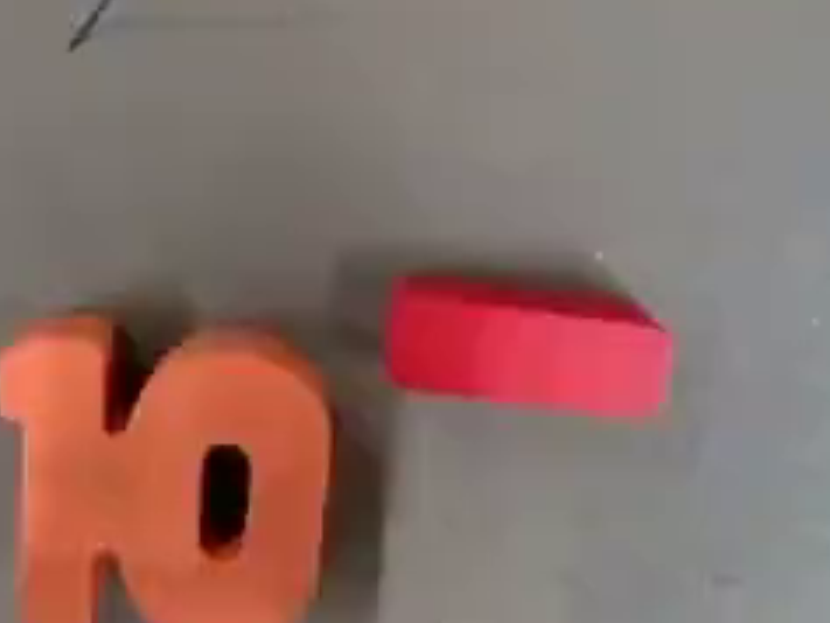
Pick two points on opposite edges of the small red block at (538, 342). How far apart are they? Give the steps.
Real size ≈ 3.3 cm
Opposite edges: (381, 325), (674, 357)
Size in the image = √((674 − 381)² + (357 − 325)²) = 295 px
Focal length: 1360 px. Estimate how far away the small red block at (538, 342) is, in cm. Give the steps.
Distance = focal length × real size ÷ size in the image = 1360 × 3.3 ÷ 295 = 15.2 cm
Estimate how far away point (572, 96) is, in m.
0.160
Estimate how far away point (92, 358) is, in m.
0.158
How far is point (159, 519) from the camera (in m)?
0.159
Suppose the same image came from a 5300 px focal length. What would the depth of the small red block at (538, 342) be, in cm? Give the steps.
Distance = focal length × real size ÷ size in the image = 5300 × 3.3 ÷ 295 = 59.3 cm
